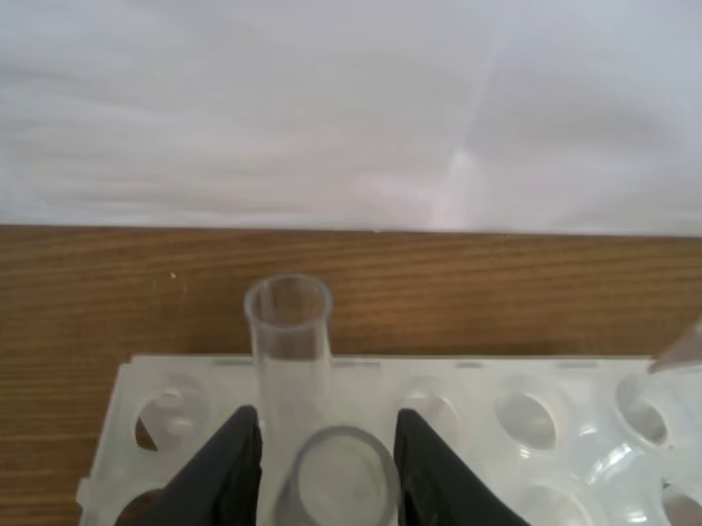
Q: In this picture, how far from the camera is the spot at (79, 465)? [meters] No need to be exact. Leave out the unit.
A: 0.19
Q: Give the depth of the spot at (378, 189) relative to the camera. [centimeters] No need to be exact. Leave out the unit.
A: 27
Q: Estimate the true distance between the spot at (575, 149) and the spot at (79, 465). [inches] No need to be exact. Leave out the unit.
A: 11
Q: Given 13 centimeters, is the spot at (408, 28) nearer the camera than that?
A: no
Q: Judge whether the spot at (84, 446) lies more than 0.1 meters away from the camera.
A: yes
